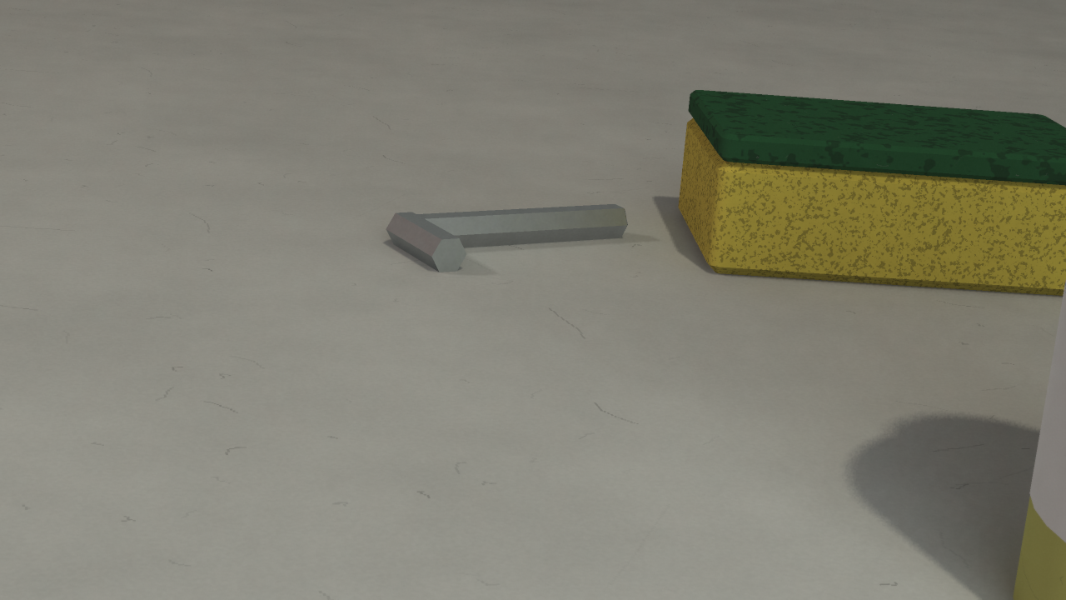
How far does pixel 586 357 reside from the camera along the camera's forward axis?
0.324 meters

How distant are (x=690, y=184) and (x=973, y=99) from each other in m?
0.270

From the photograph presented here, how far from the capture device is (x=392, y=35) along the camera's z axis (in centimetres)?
69.5

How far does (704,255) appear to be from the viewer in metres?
0.392

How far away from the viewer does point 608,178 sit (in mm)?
473

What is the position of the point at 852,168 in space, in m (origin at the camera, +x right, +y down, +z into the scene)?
(0.068, -0.028, 0.382)

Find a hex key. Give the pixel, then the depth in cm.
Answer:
[500,230], 39.4 cm

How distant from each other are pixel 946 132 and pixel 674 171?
103 millimetres

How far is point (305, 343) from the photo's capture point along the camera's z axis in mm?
319

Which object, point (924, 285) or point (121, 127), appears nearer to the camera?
point (924, 285)

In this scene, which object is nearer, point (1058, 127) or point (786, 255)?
point (786, 255)

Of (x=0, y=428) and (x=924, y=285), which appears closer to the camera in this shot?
(x=0, y=428)

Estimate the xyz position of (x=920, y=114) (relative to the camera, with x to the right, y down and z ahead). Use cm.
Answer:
(9.2, -4.4, 42.3)

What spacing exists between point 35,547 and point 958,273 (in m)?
0.226

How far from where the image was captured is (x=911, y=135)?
39.5 cm

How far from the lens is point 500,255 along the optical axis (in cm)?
38.9

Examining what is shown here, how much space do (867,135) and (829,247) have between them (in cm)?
2.7

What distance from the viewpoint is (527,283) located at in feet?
1.210
